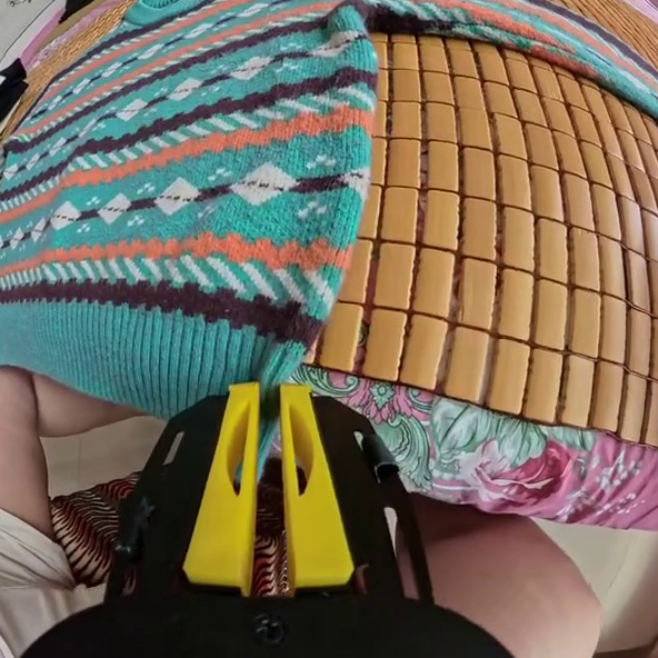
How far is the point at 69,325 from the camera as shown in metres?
0.222

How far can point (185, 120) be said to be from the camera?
0.232m

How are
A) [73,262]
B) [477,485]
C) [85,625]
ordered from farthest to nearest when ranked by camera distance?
[73,262]
[477,485]
[85,625]

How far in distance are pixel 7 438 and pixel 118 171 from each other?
1.215 feet

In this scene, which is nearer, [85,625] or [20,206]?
[85,625]

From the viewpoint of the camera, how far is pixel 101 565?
8.77 inches

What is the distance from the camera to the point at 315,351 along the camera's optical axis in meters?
0.192

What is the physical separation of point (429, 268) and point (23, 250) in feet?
1.445

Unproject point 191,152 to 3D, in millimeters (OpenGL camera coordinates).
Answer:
(-103, 147, -219)

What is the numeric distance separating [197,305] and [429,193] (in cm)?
16.8

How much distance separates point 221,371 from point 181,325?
44 mm

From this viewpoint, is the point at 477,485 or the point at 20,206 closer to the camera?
the point at 477,485

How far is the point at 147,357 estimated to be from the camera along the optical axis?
0.658 feet

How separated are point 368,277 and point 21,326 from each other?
375 mm

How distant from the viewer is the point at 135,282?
205 mm

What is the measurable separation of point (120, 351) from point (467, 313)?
24.7 centimetres

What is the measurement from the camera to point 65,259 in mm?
231

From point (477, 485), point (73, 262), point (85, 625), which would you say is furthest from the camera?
point (73, 262)

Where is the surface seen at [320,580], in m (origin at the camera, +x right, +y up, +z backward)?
(0.000, -0.050, -0.050)

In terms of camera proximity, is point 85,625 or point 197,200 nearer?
point 85,625

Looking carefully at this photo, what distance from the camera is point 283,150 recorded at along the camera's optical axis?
0.196 meters

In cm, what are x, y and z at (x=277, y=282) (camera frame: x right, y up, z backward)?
(-3.0, 2.7, -18.2)

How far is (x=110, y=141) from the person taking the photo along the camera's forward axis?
9.98 inches
